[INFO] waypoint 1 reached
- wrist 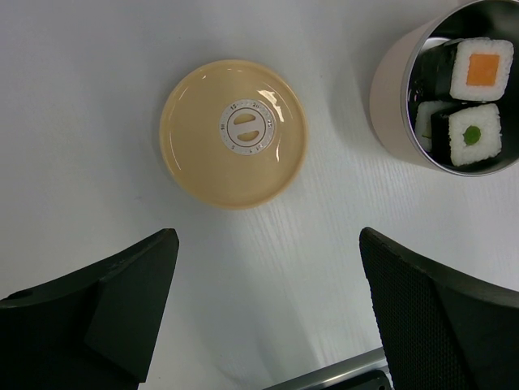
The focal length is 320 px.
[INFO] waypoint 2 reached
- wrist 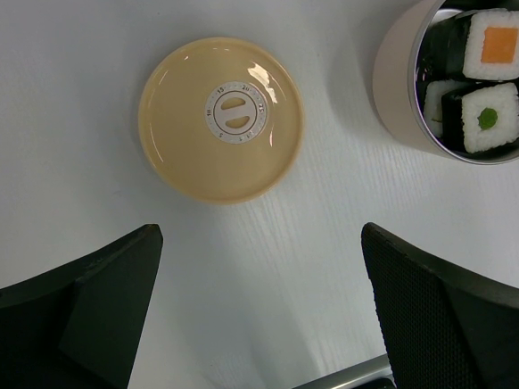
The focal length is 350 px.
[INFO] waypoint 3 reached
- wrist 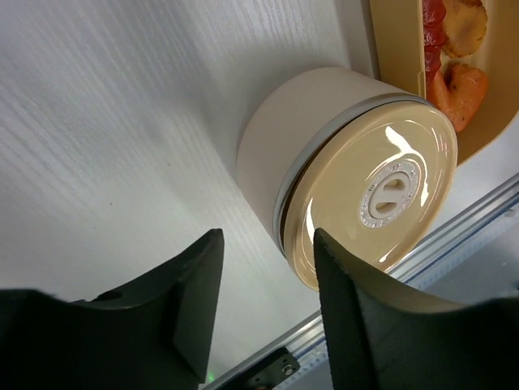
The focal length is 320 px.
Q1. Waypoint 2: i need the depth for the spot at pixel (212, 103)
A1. Roughly 24.0 centimetres from the viewpoint.

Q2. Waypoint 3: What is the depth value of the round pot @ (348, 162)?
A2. It's 14.7 centimetres away.

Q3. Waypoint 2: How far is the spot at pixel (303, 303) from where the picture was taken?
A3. About 30.1 centimetres from the camera.

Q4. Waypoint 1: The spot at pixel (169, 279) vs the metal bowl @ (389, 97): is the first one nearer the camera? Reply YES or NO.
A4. YES

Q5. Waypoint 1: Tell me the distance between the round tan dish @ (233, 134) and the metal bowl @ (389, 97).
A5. About 11.8 centimetres apart.

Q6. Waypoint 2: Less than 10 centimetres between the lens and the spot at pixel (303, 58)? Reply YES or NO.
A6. NO

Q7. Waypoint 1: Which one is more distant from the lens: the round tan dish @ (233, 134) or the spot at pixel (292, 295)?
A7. Looks like the spot at pixel (292, 295).

